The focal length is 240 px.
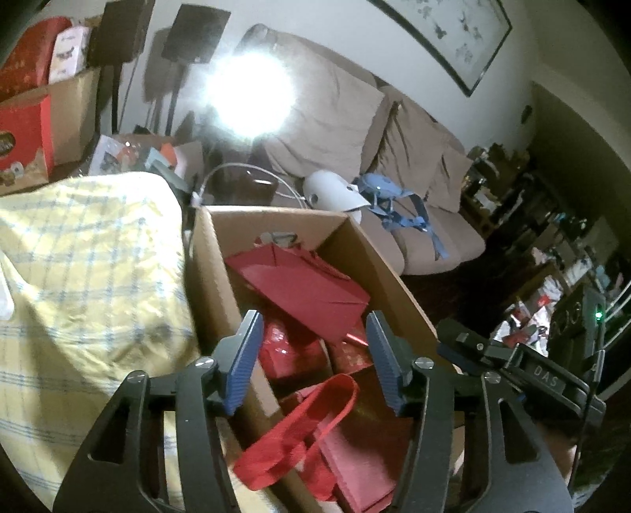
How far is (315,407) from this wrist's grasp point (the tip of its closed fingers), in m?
0.078

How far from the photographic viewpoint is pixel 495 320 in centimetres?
133.0

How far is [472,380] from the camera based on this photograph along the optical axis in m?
0.066

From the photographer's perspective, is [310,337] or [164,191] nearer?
[310,337]

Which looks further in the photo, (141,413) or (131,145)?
(131,145)

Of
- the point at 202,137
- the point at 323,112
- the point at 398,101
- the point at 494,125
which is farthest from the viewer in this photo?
the point at 494,125

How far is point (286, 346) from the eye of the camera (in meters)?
0.233

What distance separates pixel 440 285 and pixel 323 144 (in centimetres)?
136.8

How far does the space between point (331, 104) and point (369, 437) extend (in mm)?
975

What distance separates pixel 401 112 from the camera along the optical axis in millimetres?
1033

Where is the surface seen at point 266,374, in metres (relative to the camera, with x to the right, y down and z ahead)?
(-0.045, 0.115, 0.209)

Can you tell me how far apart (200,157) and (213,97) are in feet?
1.457

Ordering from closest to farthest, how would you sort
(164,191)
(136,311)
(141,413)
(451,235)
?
(141,413) → (136,311) → (164,191) → (451,235)

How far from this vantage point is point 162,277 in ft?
0.688

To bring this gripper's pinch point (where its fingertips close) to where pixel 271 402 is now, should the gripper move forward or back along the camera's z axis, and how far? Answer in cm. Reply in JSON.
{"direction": "forward", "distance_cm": 2.1}

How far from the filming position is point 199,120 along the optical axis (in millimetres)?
728

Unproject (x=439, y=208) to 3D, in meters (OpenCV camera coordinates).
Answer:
(0.897, -0.327, 1.557)

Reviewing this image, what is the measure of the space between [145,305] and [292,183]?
70.6 centimetres

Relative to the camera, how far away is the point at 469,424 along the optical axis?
55mm

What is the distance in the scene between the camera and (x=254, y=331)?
4.16 inches

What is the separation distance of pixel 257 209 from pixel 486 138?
2.901 meters

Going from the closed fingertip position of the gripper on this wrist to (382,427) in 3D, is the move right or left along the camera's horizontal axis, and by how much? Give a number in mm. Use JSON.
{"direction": "right", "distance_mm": 57}

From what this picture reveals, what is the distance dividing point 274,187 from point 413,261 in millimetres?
690

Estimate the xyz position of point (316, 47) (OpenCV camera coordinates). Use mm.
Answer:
(9, -852, 734)

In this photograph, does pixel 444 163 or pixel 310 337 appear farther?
pixel 444 163

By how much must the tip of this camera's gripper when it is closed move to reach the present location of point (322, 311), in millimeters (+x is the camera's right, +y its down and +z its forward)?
(10, 25, 118)

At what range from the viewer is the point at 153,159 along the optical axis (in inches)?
20.43
